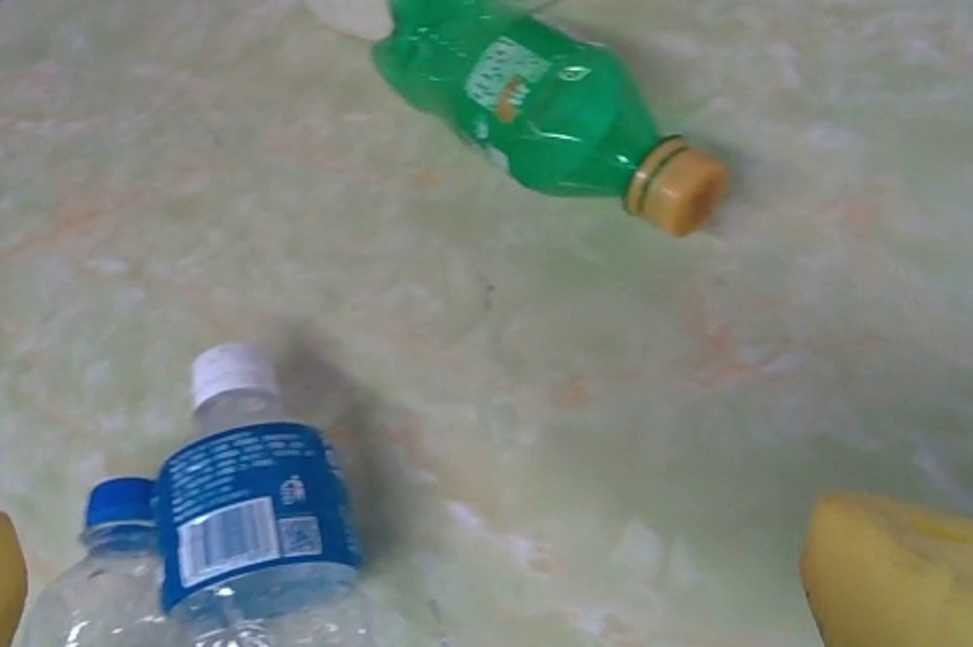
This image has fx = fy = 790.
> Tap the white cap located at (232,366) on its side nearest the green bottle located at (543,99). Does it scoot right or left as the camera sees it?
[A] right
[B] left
B
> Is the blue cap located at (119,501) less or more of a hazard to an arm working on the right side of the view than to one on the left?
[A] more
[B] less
B
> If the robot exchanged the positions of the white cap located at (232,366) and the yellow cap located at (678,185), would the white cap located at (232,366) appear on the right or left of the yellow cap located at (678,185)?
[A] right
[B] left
A
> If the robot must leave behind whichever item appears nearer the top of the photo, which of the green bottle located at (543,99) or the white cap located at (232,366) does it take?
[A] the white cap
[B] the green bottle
A
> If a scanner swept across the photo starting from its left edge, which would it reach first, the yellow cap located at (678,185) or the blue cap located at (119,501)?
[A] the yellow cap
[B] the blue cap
B
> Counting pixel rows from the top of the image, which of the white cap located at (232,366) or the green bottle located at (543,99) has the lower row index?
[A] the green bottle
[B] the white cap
A
